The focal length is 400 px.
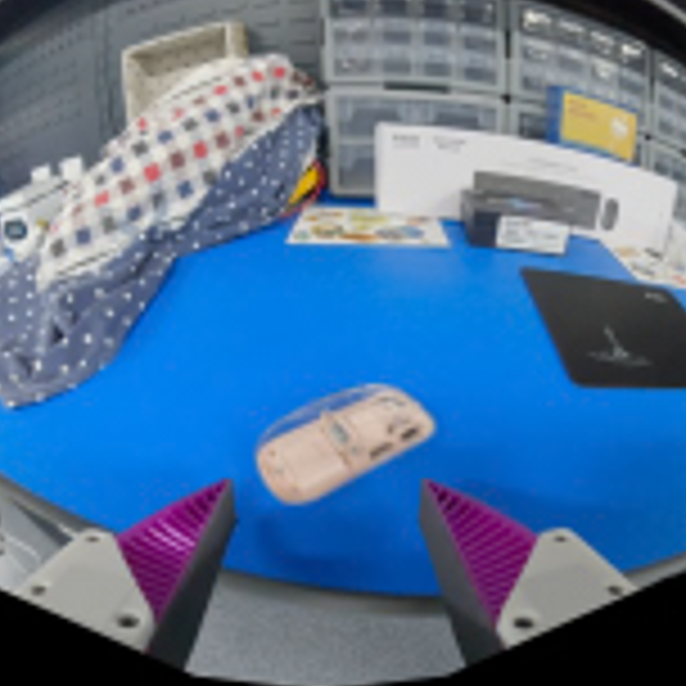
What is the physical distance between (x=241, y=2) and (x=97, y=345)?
737 mm

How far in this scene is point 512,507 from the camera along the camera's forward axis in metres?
0.203

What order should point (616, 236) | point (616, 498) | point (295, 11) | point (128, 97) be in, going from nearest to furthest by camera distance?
point (616, 498) < point (616, 236) < point (295, 11) < point (128, 97)

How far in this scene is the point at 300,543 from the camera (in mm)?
191

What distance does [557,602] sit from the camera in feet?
0.213

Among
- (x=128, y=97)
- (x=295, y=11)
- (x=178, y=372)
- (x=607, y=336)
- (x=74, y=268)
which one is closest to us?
(x=178, y=372)

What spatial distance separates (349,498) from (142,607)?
0.520 feet

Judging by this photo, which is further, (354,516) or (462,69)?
(462,69)

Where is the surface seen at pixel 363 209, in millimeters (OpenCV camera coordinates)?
(34, -209, 599)

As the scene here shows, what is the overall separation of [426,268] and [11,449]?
1.501ft

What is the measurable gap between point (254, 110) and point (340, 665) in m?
1.173

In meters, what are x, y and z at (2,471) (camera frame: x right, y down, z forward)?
(-0.261, 0.103, 0.203)

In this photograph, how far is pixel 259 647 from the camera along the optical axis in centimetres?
76.0

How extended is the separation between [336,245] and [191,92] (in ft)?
1.133

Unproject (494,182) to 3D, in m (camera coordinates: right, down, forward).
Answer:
(0.226, -0.234, 0.519)

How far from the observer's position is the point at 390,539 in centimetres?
19.3

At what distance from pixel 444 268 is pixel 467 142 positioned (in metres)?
0.214

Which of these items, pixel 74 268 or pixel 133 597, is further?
pixel 74 268

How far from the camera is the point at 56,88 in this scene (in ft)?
2.155

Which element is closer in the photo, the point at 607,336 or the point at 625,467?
the point at 625,467

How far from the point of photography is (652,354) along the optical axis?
1.003 ft

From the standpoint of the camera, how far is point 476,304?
0.379 metres

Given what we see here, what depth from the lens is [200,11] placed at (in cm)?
55.9
